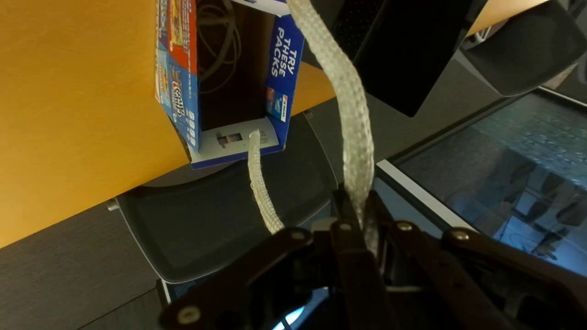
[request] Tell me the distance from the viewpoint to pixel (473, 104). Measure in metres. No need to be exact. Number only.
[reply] 3.06
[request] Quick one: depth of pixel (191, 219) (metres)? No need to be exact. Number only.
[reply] 0.79
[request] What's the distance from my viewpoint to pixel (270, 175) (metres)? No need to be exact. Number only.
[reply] 0.82
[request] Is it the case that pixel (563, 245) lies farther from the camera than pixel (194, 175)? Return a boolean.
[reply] true
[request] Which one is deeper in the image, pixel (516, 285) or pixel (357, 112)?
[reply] pixel (357, 112)
